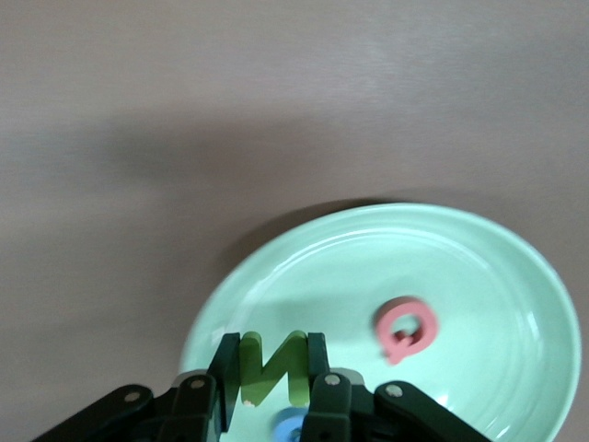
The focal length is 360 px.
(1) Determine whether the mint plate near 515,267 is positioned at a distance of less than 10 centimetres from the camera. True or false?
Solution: false
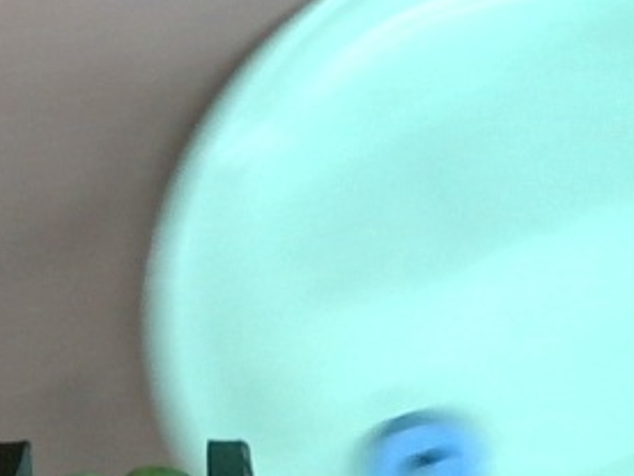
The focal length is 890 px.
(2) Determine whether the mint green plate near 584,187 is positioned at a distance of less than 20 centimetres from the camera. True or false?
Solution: false
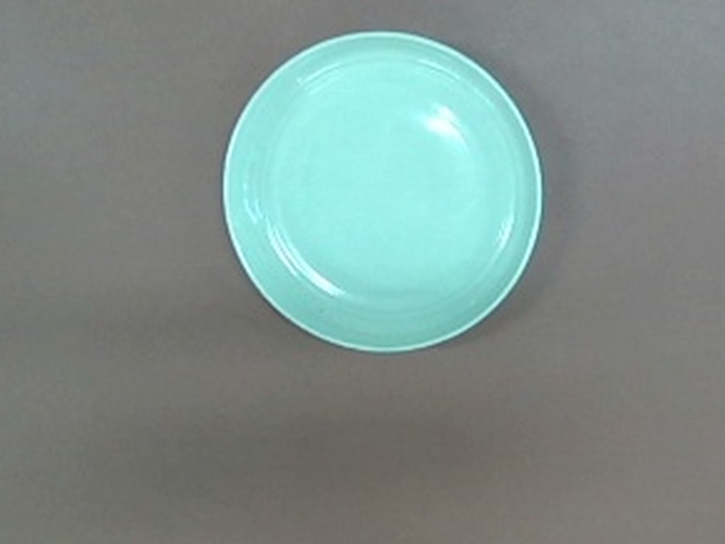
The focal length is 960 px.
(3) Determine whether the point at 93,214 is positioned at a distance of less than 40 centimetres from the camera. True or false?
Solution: false
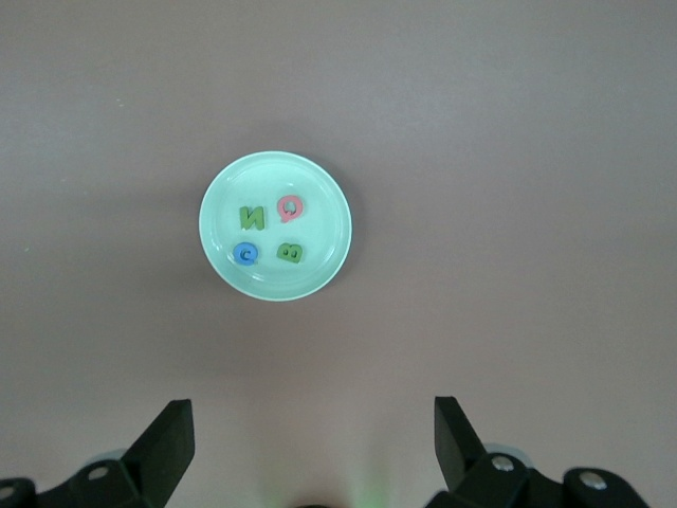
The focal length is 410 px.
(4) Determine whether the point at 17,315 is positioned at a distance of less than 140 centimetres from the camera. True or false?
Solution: true
